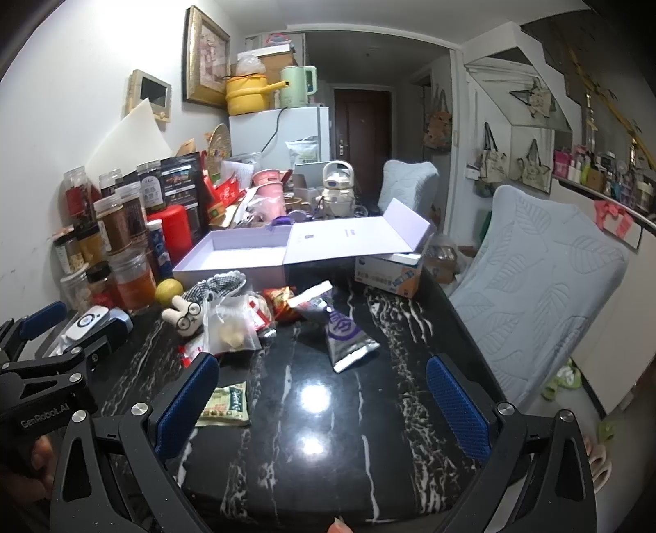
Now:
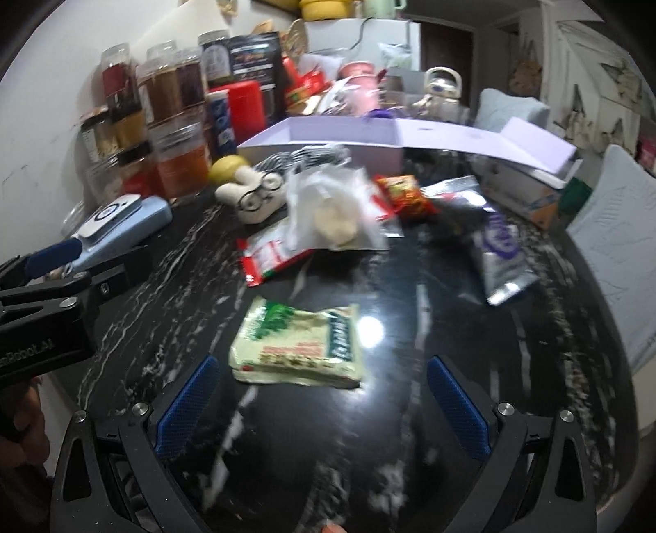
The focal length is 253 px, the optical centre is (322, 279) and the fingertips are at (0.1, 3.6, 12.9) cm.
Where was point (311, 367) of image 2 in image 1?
[221, 416]
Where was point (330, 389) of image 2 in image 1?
[234, 427]
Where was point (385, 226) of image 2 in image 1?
[266, 330]
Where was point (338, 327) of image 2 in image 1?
[235, 394]
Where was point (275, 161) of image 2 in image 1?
[196, 291]
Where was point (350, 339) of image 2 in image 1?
[241, 400]
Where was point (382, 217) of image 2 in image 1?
[263, 325]
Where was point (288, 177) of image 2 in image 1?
[204, 304]
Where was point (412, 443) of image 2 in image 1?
[278, 452]
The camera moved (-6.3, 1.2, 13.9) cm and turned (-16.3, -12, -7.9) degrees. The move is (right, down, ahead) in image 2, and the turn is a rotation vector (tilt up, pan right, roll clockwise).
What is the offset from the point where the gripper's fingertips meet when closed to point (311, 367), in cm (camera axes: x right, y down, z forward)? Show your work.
Match in image 1: (221, 416)
Lens distortion: too large to triangulate
Estimated depth ≈ 13.5 cm
Right of the camera ≈ -0.6 cm
Down from the camera ≈ 4.9 cm
From the fingertips = (right, down, depth) − fingertips = (-0.6, 4.9, 13.5) − (0.1, 3.6, 12.9) = (-0.7, 1.3, 0.6) cm
Between the fingers? maybe
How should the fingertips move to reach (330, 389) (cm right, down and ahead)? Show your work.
Match in image 1: (234, 427)
Lens distortion: too large to triangulate
Estimated depth ≈ 13.7 cm
Right of the camera ≈ 0.4 cm
Down from the camera ≈ 6.4 cm
From the fingertips = (right, down, depth) − fingertips = (0.4, 6.4, 13.7) − (0.1, 3.6, 12.9) = (0.3, 2.8, 0.8) cm
Between the fingers? no
